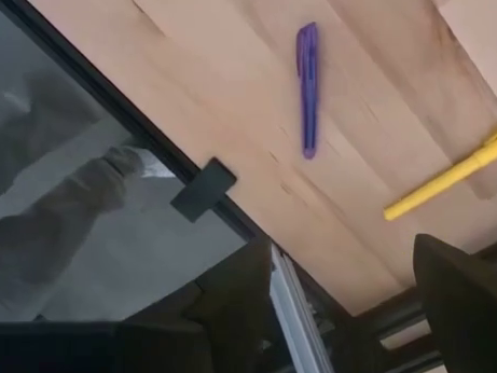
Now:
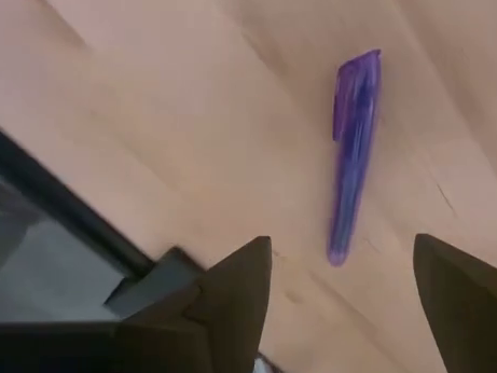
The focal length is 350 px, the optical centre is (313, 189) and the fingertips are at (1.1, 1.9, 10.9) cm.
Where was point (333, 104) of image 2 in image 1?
[296, 54]
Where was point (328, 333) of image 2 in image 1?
[312, 217]
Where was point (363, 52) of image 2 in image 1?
[307, 23]
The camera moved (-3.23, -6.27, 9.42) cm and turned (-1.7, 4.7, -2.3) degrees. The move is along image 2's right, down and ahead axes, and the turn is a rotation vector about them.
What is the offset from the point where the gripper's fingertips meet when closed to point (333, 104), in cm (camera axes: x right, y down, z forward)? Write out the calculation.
In image 1: (296, 54)
Lens distortion: small
Without the rotation = (296, 54) rotated by (1.7, -4.7, 2.3) degrees = (272, 40)
Disparity in y = 40 − 104 = -64 px
Pixels from centre = 40 − 189 = -149 px
Depth = (focal length × move down − pixels from centre × move ahead) / disparity = (350 × (-6.27) − (-149) × 9.42) / (-64) = (-2194.5 − (-1403.58)) / (-64) = -790.92 / (-64) = 12.4 cm
Right of the camera = (x − centre x) × depth / focal length = (333 − 313) × 12.4 / 350 = 0.7 cm
Down from the camera = (y − centre y) × depth / focal length = (104 − 189) × 12.4 / 350 = -3.0 cm
From the fingertips = (right, down, depth) − fingertips = (0.7, -3.0, 12.4) − (1.1, 1.9, 10.9) = (-0.4, -4.9, 1.5) cm
Would closing now pinch that exact spot? no
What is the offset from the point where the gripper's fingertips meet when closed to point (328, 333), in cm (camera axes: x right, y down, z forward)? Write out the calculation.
In image 1: (312, 217)
Lens distortion: small
Without the rotation = (312, 217) rotated by (1.7, -4.7, 2.3) degrees = (282, 206)
Disparity in y = 206 − 333 = -127 px
Pixels from centre = 206 − 189 = 17 px
Depth = (focal length × move down − pixels from centre × move ahead) / disparity = (350 × (-6.27) − 17 × 9.42) / (-127) = (-2194.5 − 160.14) / (-127) = -2354.64 / (-127) = 18.5 cm
Right of the camera = (x − centre x) × depth / focal length = (328 − 313) × 18.5 / 350 = 0.8 cm
Down from the camera = (y − centre y) × depth / focal length = (333 − 189) × 18.5 / 350 = 7.6 cm
From the fingertips = (right, down, depth) − fingertips = (0.8, 7.6, 18.5) − (1.1, 1.9, 10.9) = (-0.3, 5.7, 7.6) cm
Would closing now pinch that exact spot? no
